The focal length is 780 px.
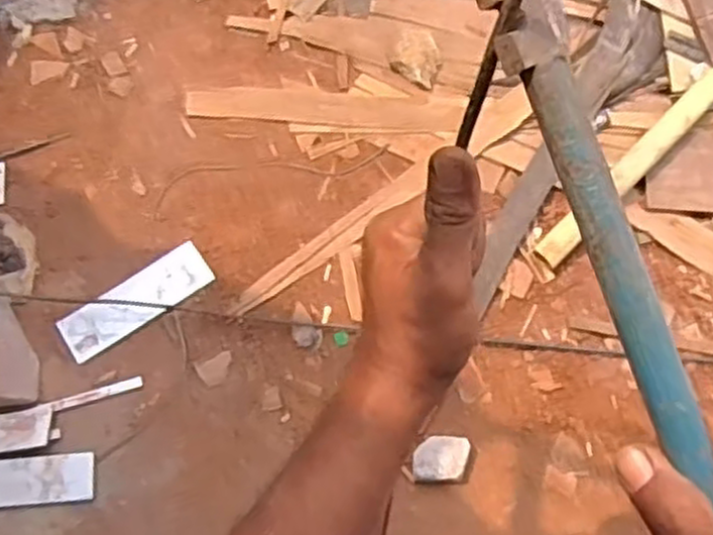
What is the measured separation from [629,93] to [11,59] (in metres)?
1.335

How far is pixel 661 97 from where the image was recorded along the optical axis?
5.330ft

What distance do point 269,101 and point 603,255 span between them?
1.383 metres

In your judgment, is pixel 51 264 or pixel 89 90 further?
pixel 89 90

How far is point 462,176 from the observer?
36.6cm

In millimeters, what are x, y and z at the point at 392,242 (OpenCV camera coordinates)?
(19, -13, 406)

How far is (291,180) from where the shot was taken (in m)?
1.568

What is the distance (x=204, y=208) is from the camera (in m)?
1.539

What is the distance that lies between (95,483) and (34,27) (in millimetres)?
1019

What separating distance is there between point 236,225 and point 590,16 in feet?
2.921

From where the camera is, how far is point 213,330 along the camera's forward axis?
56.49 inches

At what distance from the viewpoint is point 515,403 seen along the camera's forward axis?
1413 millimetres

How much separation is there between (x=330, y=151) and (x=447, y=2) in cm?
45.8

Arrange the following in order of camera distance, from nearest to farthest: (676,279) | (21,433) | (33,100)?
(21,433), (676,279), (33,100)

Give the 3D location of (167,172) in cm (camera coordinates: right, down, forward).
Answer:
(-37.9, -19.2, 156.8)

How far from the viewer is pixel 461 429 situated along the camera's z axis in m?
1.389

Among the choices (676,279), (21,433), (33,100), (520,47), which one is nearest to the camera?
(520,47)

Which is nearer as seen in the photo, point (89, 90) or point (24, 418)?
point (24, 418)

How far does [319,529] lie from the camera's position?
362 millimetres

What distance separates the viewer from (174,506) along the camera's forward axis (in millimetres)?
1345

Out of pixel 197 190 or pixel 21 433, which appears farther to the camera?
pixel 197 190

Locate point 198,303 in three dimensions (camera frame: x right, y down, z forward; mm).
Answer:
(-296, 67, 1457)

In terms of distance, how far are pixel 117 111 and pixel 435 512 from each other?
1014 millimetres
